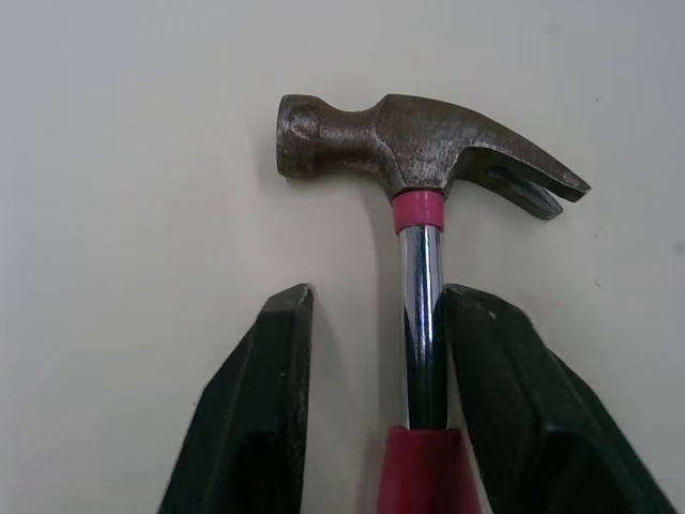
**Where along the depth axis is pixel <311, 177>, counting from the camera? [cm]**
10.8

**What's the spatial distance between pixel <380, 417> and pixel <473, 336>? [cm]**
3.2

**For pixel <473, 336> and pixel <394, 242>, whose distance to the camera is larger?**
pixel <394, 242>

**I want to know how far pixel <541, 257> is from the camera. [cm]**
10.8

**How far away does pixel <380, 417> sit from the point where this was shot? [cm]**
9.6

